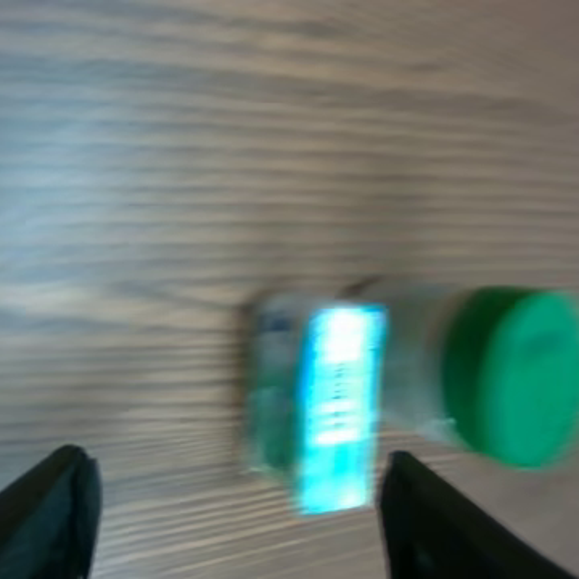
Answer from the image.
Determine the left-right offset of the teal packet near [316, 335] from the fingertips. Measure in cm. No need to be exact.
3 right
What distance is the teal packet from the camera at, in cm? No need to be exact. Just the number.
18
